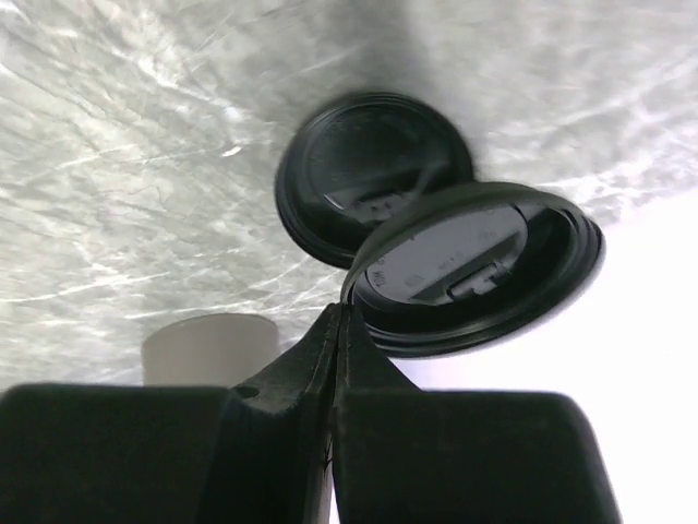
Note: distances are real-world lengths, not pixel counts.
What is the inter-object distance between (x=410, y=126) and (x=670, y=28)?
13.3 centimetres

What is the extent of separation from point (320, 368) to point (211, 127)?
0.128 m

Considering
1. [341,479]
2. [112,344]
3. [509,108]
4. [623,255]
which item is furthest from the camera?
[623,255]

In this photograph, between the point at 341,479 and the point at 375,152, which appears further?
the point at 375,152

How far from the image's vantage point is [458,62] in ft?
0.600

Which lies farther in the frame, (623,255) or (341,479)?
(623,255)

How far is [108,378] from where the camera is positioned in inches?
13.73

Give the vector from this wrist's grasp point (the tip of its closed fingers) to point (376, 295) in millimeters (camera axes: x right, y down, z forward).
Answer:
(12, -6, 4)

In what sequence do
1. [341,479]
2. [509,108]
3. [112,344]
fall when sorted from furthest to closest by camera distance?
[112,344]
[509,108]
[341,479]

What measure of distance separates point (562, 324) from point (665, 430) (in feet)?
0.361

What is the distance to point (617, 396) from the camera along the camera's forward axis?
0.357 m

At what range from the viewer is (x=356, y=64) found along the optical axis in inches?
6.72

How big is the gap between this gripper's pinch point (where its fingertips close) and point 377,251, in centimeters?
2.9

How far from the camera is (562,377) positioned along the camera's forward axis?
379mm

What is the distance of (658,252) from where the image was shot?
0.384 metres

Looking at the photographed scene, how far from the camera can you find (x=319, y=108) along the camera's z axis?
183mm

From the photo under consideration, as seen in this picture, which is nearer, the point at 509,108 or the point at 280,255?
the point at 509,108

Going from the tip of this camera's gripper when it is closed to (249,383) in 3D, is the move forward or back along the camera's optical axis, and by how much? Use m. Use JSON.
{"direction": "back", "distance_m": 0.069}

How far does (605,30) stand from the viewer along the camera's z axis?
0.622ft

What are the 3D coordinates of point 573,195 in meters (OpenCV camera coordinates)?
(0.155, -0.046, 0.306)

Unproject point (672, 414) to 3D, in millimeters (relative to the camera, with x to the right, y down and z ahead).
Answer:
(253, 124, 341)

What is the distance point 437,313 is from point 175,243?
0.489 feet

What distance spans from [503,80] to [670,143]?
16.4 cm

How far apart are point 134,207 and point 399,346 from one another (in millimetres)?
140

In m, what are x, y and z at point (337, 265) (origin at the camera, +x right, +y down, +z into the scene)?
(-0.010, 0.003, 0.213)

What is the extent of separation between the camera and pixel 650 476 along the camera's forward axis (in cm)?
33.1

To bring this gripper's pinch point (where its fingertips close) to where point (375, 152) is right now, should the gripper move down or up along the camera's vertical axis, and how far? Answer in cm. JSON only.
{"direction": "up", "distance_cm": 6.7}
